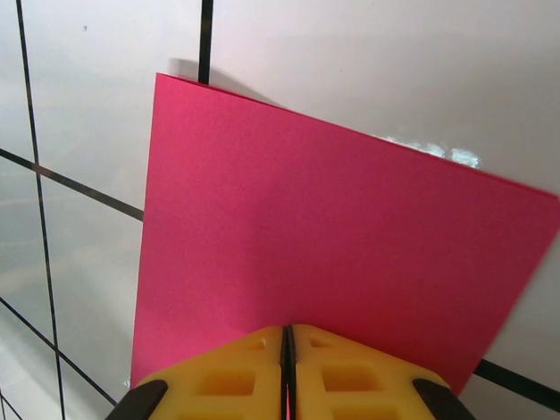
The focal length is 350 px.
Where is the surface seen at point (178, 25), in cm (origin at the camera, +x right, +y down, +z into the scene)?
(-2.7, -4.9, 9.3)

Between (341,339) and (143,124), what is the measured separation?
0.085 m

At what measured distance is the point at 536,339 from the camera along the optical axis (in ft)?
0.205

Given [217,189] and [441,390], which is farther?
[217,189]

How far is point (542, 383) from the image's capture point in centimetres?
6.3

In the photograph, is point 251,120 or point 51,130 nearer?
point 251,120

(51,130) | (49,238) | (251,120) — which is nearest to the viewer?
(251,120)

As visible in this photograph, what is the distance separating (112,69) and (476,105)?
10.5 cm

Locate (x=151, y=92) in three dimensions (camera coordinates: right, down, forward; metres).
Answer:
(-0.038, -0.035, 0.105)

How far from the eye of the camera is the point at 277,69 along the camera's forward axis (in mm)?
80

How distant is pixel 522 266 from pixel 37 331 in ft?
0.768

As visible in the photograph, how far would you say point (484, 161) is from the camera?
6.1cm

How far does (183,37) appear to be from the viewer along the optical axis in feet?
0.307

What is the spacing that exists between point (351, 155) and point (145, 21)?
0.239 feet

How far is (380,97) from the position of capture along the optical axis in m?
0.069

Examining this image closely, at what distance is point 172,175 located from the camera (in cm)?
10.4

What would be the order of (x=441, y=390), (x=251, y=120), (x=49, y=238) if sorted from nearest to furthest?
(x=441, y=390) → (x=251, y=120) → (x=49, y=238)

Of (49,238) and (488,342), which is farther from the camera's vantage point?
(49,238)

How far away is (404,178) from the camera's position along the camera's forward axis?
69 millimetres

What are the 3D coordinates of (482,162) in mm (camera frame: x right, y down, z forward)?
(36, -8, 61)

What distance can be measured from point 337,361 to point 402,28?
2.53 inches

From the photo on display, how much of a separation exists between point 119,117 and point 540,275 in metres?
0.120

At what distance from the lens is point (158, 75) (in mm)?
98
